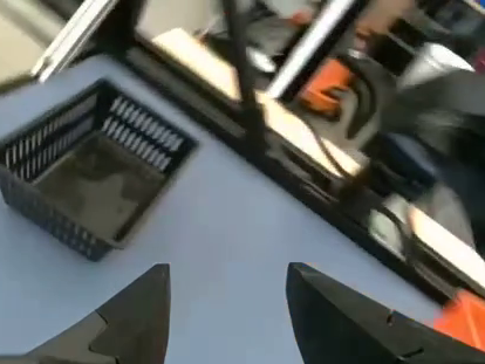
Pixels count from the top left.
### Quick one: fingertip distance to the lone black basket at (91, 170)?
about 263 millimetres

